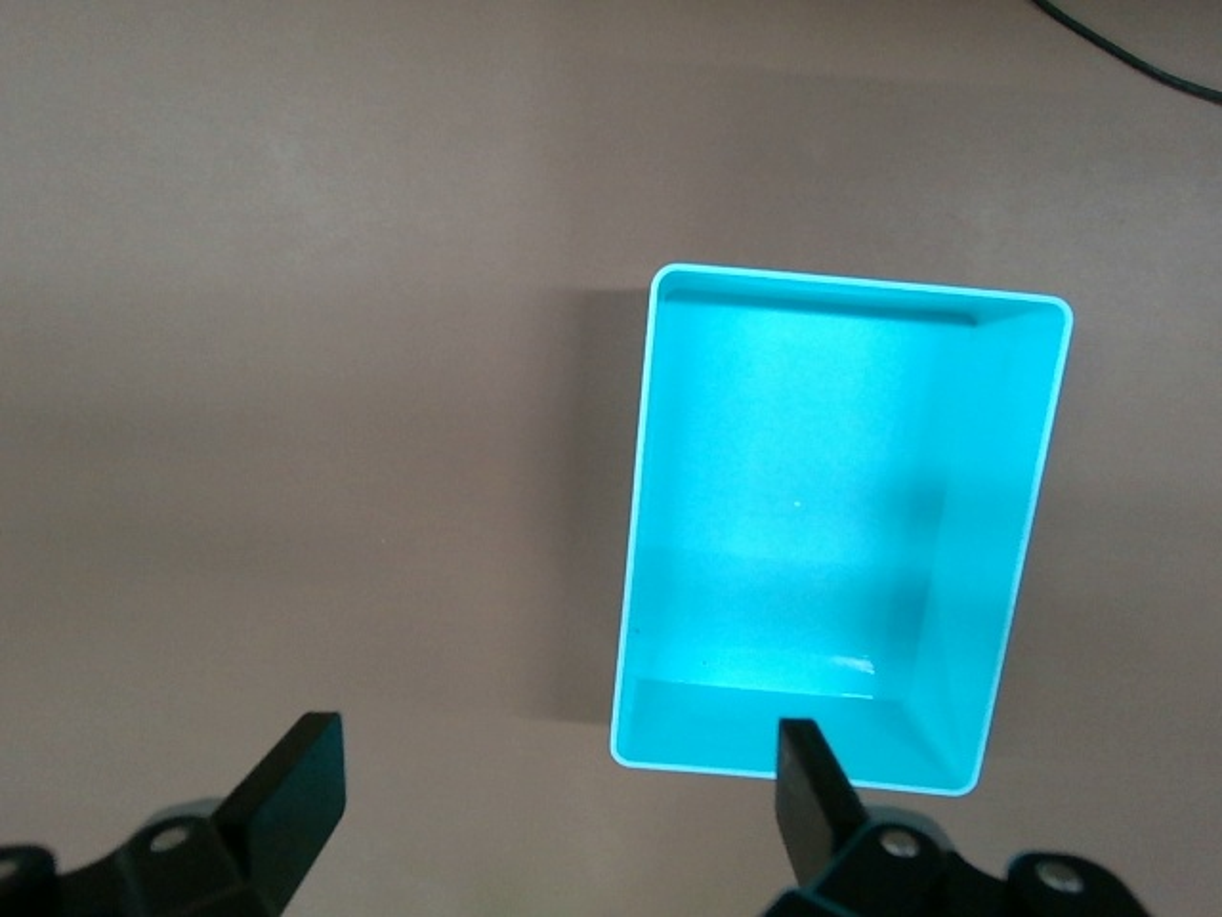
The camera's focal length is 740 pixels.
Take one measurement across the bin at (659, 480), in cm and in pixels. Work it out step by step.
Actual size ~ 25.9 cm
Edge pixels: (633, 512), (1026, 548)
Size in the image = sqrt((1026 - 633)**2 + (548 - 512)**2) = 395 px
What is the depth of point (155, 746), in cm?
60.5
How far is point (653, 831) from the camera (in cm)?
60.4
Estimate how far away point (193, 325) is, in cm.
53.1
